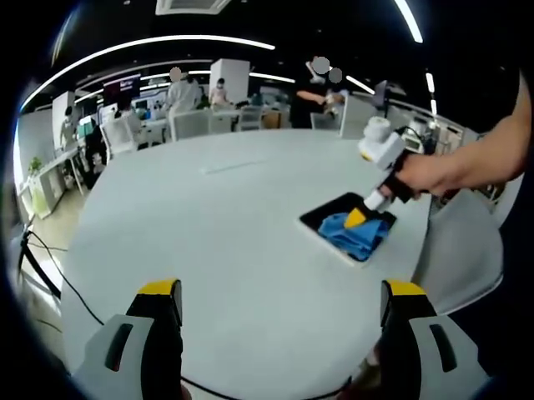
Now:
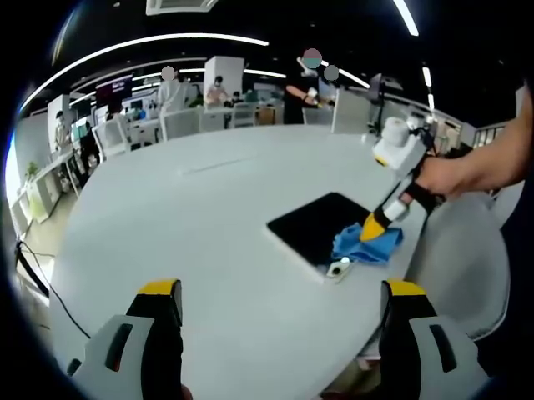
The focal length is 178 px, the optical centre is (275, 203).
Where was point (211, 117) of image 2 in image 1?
[219, 119]
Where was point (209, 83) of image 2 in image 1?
[213, 85]
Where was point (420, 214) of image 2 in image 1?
[422, 216]
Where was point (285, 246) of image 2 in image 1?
[315, 237]
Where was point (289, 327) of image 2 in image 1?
[328, 304]
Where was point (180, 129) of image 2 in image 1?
[189, 130]
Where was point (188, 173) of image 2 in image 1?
[209, 172]
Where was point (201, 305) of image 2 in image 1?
[245, 290]
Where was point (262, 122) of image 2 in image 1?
[267, 126]
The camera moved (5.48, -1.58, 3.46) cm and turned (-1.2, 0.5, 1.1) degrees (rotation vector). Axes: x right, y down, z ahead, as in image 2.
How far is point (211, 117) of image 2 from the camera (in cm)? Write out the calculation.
Match in image 1: (219, 119)
Lens distortion: too large to triangulate
Estimated depth ≈ 260.7 cm
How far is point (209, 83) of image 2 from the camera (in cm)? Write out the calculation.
Match in image 1: (213, 85)
Lens distortion: too large to triangulate
Estimated depth ≈ 424.4 cm
